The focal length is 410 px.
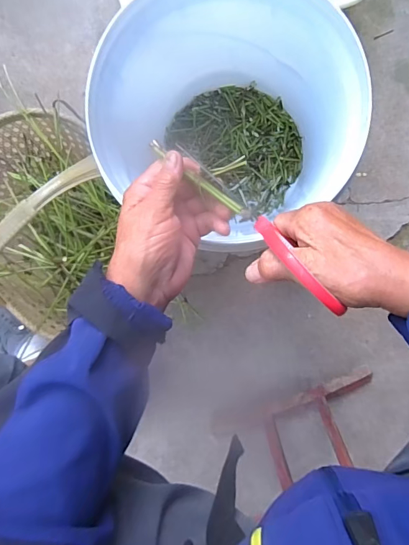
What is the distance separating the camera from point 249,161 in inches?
29.03

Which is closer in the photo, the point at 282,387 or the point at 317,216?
the point at 317,216

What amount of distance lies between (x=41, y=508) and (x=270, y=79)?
2.102 feet

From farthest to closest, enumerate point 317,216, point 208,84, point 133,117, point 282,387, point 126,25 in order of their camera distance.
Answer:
point 282,387 > point 208,84 > point 133,117 > point 126,25 > point 317,216

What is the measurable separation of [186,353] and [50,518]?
20.42 inches

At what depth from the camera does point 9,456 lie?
1.030ft

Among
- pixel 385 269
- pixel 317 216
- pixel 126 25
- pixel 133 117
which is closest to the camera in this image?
pixel 385 269

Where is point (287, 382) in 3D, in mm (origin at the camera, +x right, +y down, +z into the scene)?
(156, 194, 801)

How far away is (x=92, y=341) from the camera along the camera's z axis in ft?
1.043

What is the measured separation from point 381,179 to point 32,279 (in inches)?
25.66

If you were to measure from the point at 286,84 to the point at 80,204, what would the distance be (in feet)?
1.289

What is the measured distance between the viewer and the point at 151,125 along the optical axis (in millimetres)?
658

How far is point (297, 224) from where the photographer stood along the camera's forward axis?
12.74 inches

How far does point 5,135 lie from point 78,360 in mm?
569

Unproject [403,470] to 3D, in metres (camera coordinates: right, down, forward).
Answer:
(0.206, 0.198, 0.452)

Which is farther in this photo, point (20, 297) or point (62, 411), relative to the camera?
point (20, 297)

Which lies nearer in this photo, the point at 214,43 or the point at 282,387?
the point at 214,43

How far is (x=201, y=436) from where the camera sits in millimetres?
848

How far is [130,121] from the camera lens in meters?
0.562

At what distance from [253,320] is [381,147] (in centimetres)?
41.0

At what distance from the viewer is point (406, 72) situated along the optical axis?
2.347 ft

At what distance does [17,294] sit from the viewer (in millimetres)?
725

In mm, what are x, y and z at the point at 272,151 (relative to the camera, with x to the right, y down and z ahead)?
(127, -230, 730)
